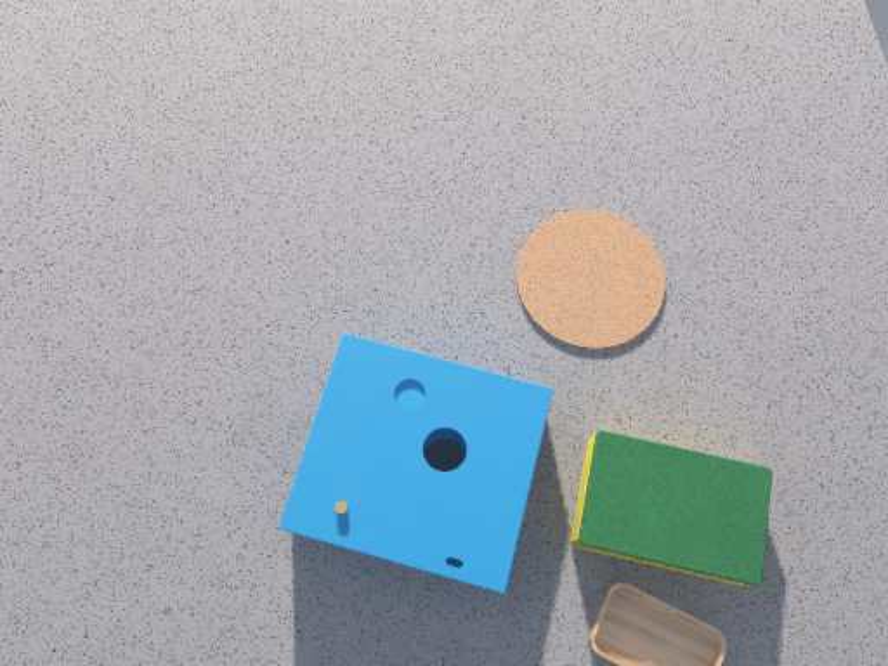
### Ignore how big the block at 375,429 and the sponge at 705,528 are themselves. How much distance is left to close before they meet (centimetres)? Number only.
3.3

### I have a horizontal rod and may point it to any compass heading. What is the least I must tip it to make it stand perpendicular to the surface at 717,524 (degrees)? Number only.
90

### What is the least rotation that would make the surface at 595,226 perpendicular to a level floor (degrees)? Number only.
90

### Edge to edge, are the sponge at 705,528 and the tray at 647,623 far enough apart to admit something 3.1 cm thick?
No

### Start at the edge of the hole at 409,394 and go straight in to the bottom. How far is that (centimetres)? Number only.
0.3

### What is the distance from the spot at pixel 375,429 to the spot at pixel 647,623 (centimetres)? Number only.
20.5

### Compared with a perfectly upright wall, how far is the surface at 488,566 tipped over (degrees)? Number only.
90

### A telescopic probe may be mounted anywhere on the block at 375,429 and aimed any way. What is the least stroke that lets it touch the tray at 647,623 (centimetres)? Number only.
5.9

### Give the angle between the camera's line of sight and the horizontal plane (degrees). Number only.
72

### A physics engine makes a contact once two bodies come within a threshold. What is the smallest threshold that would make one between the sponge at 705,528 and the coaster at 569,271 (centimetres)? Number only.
6.2

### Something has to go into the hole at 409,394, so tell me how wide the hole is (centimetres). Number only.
1.9

